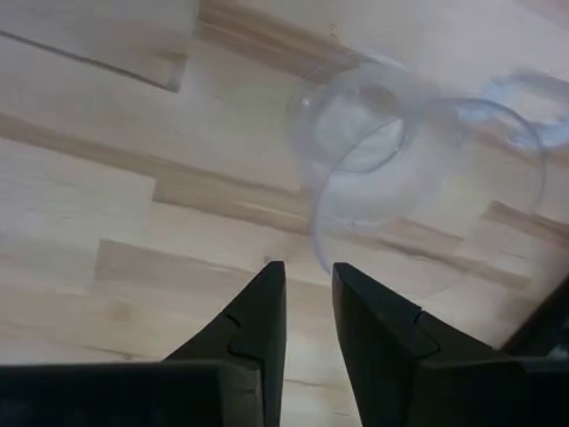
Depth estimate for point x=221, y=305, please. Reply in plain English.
The estimated depth of point x=221, y=305 from the camera is 0.241 m.
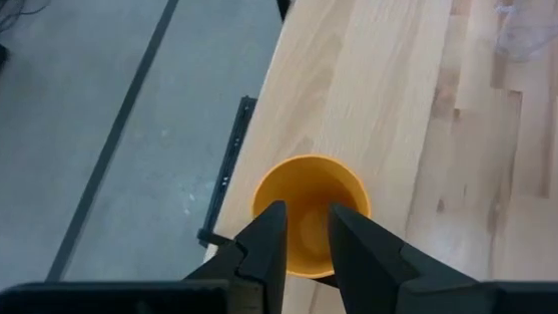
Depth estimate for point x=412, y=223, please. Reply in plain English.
The estimated depth of point x=412, y=223 from the camera is 0.461 m.
